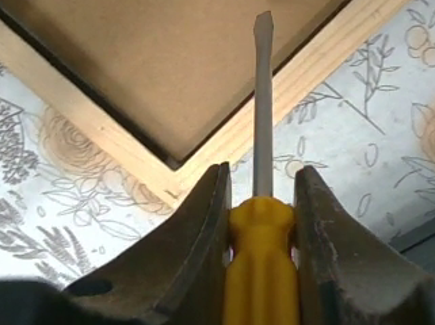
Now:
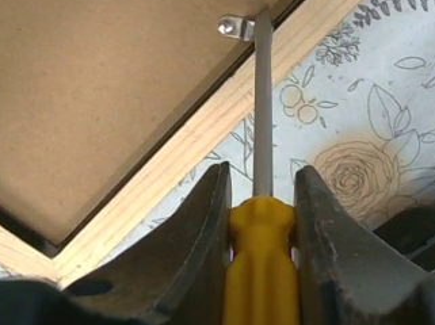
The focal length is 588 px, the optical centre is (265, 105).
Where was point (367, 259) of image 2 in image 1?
on the gripper
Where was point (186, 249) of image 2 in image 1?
on the gripper
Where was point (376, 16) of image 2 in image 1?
out of view
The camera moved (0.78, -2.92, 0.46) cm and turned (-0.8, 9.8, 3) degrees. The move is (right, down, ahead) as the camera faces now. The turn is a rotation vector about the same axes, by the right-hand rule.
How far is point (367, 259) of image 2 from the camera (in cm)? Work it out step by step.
Same point in image 1: it moves with the camera, so can't triangulate
Estimated depth ~ 8.4 cm
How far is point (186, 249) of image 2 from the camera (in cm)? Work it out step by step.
Same point in image 1: it moves with the camera, so can't triangulate
Estimated depth ~ 8.9 cm
